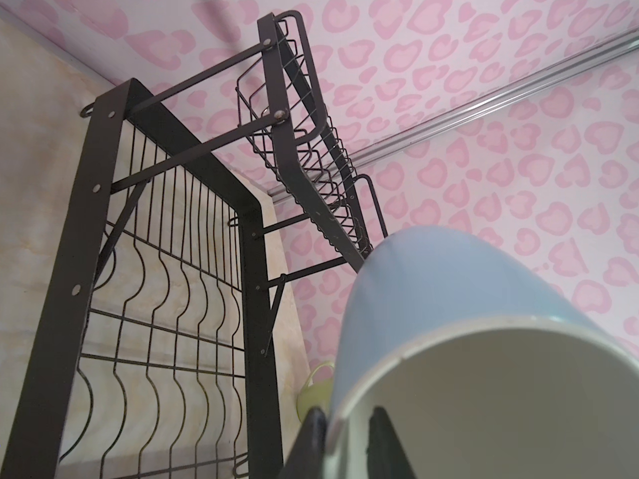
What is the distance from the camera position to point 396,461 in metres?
0.071

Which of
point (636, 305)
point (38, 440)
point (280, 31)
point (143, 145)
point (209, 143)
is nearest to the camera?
point (38, 440)

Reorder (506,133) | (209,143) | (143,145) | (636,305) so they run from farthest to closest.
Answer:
(506,133) > (636,305) > (143,145) > (209,143)

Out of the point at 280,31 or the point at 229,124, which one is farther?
the point at 229,124

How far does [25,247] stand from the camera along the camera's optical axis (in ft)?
1.021

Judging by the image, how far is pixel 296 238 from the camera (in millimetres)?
909

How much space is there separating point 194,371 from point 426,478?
1.160ft

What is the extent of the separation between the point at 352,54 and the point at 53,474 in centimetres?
59.1

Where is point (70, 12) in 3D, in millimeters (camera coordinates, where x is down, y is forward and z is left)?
(-244, 405, 281)

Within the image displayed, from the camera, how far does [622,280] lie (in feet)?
2.109

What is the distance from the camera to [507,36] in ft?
2.004

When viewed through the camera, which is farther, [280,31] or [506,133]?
[506,133]

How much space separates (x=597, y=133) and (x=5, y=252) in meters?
0.991

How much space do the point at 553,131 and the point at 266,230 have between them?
0.682 meters

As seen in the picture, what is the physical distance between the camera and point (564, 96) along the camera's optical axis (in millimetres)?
729

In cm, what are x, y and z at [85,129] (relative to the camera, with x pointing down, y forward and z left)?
(-11.9, 40.8, 26.6)

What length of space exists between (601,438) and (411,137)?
31.21 inches

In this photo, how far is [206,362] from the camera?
0.438 meters

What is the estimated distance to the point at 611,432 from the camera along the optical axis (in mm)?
87

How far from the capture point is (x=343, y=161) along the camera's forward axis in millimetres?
551

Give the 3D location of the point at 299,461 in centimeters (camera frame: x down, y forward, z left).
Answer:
(4.5, 7.4, 0.4)

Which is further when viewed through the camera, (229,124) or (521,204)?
(521,204)

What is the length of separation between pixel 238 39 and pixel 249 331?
0.402m
